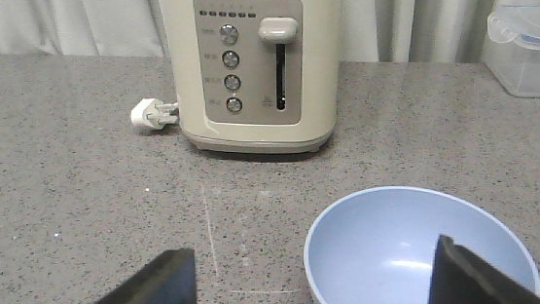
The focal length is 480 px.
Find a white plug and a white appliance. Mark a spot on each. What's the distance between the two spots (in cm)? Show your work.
White plug: at (150, 114), depth: about 47.2 cm
White appliance: at (254, 21), depth: about 36.8 cm
Difference across the image: about 13.0 cm
Depth difference = 47.2 - 36.8 = 10.4 cm
Distance = sqrt(difference across the image^2 + depth difference^2) = sqrt(13.0^2 + 10.4^2) = 16.6 cm
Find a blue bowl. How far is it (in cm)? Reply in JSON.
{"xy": [371, 244], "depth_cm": 33.8}
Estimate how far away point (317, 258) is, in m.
0.298
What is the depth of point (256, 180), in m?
0.429
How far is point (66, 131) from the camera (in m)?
0.490
